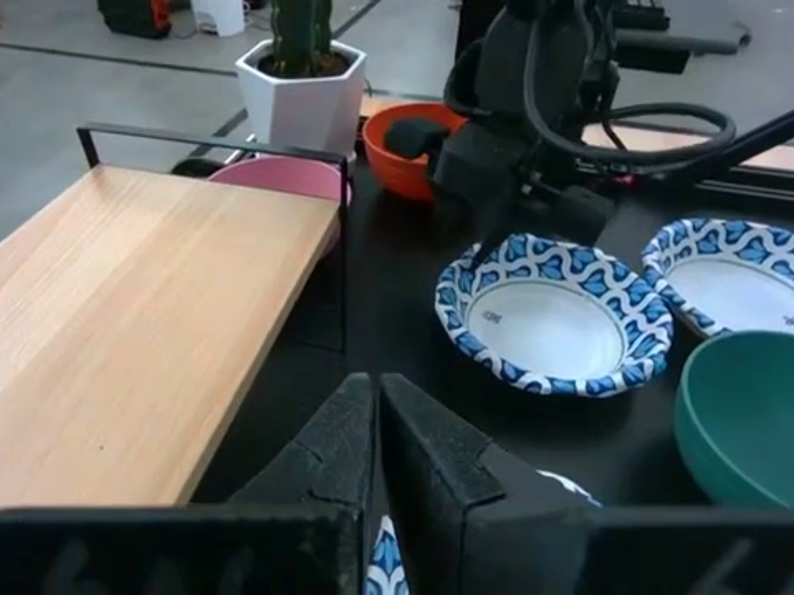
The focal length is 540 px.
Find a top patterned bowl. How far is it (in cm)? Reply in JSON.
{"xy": [551, 314], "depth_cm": 48.7}
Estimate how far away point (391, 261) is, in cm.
55.6
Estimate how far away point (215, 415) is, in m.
0.245
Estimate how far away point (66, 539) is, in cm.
3.5
